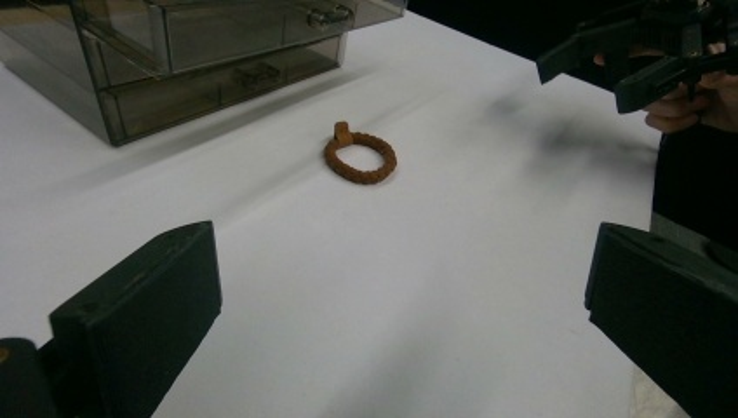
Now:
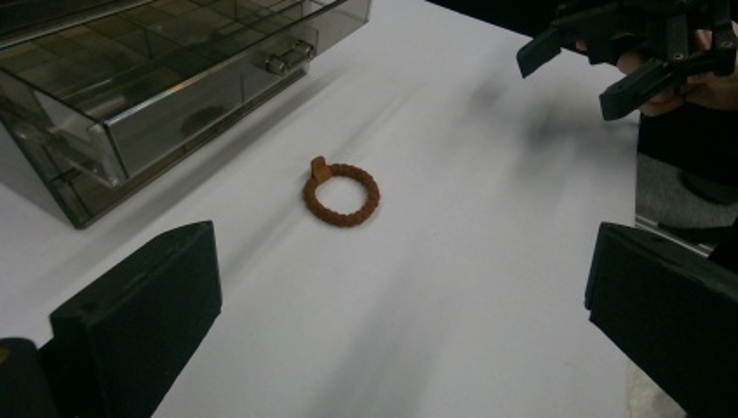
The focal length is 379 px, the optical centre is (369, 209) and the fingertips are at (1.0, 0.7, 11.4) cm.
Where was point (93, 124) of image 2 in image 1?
[152, 6]
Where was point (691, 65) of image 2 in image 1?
[706, 62]
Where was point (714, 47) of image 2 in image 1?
[730, 49]
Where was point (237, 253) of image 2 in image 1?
[253, 188]
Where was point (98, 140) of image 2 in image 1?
[154, 21]
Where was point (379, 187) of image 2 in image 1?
[397, 156]
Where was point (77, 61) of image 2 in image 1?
out of view
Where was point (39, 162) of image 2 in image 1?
[94, 69]
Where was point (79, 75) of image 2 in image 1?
out of view
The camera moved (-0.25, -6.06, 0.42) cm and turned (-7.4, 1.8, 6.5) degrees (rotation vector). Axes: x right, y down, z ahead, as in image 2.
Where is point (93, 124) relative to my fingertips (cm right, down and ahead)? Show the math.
Same point in image 1: (152, 6)
Lens distortion: small
With the camera's turn undone = (152, 6) rotated by (7.4, -1.8, -6.5) degrees = (91, -37)
Parallax in y = -37 − 124 = -161 px
Pixels from centre = -37 − 209 = -246 px
Depth = (focal length × move down − pixels from centre × move ahead) / parallax = (379 × (-6.06) − (-246) × 0.42) / (-161) = (-2296.74 − (-103.32)) / (-161) = -2193.42 / (-161) = 13.6 cm
Right of the camera = (x − centre x) × depth / focal length = (93 − 369) × 13.6 / 379 = -9.9 cm
Down from the camera = (y − centre y) × depth / focal length = (124 − 209) × 13.6 / 379 = -3.1 cm
From the fingertips = (right, down, depth) − fingertips = (-9.9, -3.1, 13.6) − (1.0, 0.7, 11.4) = (-10.9, -3.8, 2.2) cm
If I closed now, would that point be between the fingertips? no
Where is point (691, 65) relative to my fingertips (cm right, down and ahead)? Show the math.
Same point in image 1: (706, 62)
Lens distortion: small
With the camera's turn undone = (706, 62) rotated by (7.4, -1.8, -6.5) degrees = (685, -32)
Parallax in y = -32 − 65 = -97 px
Pixels from centre = -32 − 209 = -241 px
Depth = (focal length × move down − pixels from centre × move ahead) / parallax = (379 × (-6.06) − (-241) × 0.42) / (-97) = (-2296.74 − (-101.22)) / (-97) = -2195.52 / (-97) = 22.6 cm
Right of the camera ≈ 19.4 cm
Down from the camera ≈ -8.7 cm
From the fingertips = (right, down, depth) − fingertips = (19.4, -8.7, 22.6) − (1.0, 0.7, 11.4) = (18.4, -9.4, 11.2) cm
If I closed now, would that point be between the fingertips? no
